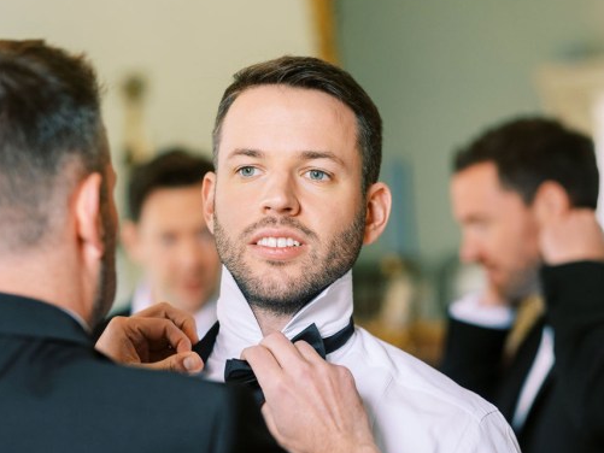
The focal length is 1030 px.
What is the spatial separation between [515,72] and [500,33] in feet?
0.87

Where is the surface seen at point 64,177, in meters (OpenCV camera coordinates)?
(-0.22, -0.05, 0.96)

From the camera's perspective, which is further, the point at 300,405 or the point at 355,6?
the point at 355,6

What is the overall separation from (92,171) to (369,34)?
5.40 meters

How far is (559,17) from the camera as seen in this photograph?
656cm

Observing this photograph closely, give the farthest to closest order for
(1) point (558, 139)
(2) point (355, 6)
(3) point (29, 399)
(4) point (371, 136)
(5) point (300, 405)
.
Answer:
(2) point (355, 6) → (1) point (558, 139) → (4) point (371, 136) → (5) point (300, 405) → (3) point (29, 399)

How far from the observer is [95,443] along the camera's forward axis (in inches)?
35.0

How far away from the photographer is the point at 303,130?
4.17 ft

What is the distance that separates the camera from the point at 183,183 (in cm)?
271

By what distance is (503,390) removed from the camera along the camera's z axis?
2322mm

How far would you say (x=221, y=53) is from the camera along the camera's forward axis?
10.6 ft

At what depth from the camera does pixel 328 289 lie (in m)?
1.27

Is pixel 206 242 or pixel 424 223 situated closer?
pixel 206 242

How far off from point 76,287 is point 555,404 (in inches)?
54.9

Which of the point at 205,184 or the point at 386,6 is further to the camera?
the point at 386,6

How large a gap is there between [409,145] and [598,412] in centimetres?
461

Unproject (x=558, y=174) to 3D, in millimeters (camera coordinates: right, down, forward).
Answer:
(610, -125, 2460)

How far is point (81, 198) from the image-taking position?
969 millimetres

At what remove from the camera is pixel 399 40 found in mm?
6404

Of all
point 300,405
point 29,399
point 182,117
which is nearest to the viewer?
point 29,399

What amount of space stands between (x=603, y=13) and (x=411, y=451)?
593 cm

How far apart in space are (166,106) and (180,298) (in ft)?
3.21

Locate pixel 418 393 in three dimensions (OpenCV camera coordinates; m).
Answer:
(0.14, 0.21, 1.28)
